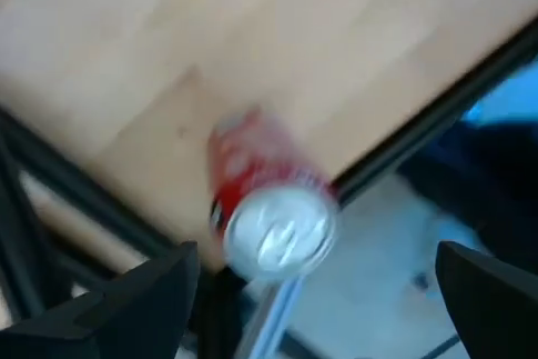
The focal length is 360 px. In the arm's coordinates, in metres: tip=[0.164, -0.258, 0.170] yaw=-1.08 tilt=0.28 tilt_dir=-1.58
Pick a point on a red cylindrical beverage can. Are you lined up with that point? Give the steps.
Red cylindrical beverage can: at (261, 210)
Going straight down, the gripper lands at: (255, 148)
Offset right in the image: about -0.004 m
Offset up in the image: about -0.020 m
Image right, in the arm's axes = (cos(yaw), sin(yaw)) = (cos(-1.08), sin(-1.08)) = (0.471, -0.882)
Image up, in the arm's axes = (-sin(yaw), cos(yaw)) = (0.882, 0.471)
Move = offset right * image right + offset up * image up = -0.004 * (0.471, -0.882) + (-0.020) * (0.882, 0.471) = (-0.020, -0.006) m
Goal = tip + move = (0.164, -0.258) + (-0.020, -0.006) = (0.144, -0.264) m
Distance to move = sqrt((-0.020)^2 + (-0.006)^2) = 0.021 m
Lined up (within 0.02 m)? 0.021 >= 0.02, so no
